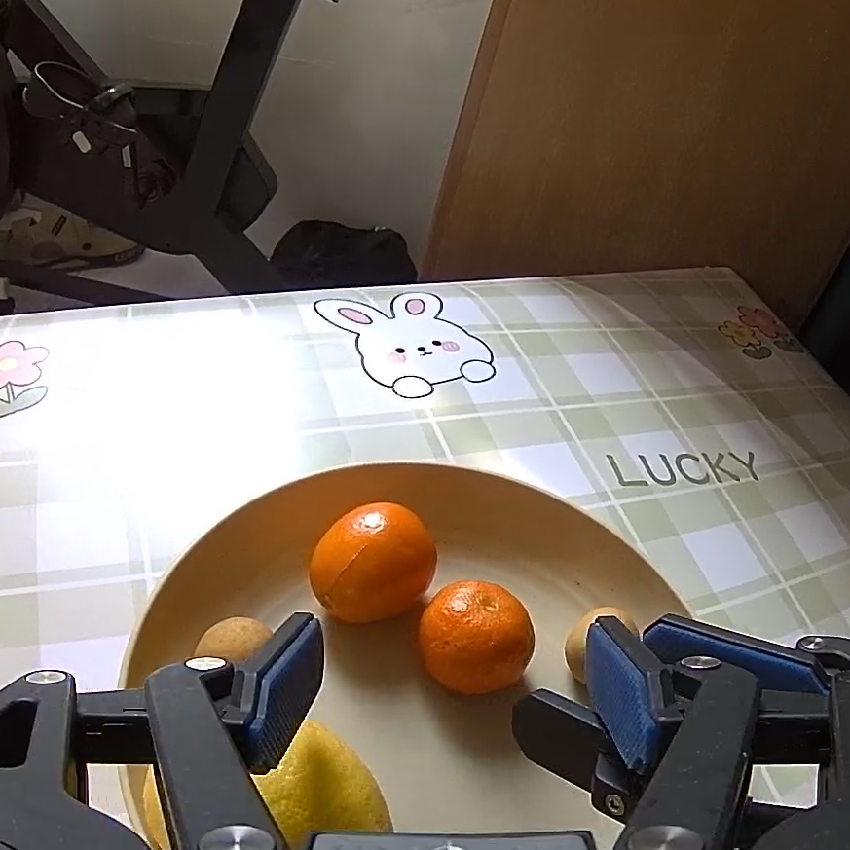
**I need to know whether the orange @ x=370, y=567 is too wide for fingers that open to 8 centimetres. Is it?**
No

**with the orange @ x=370, y=567 as reference, is the lemon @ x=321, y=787 up or down in the image**
Down

**Toward the orange @ x=370, y=567: does the lemon go closer to the camera or farther from the camera?**
Farther

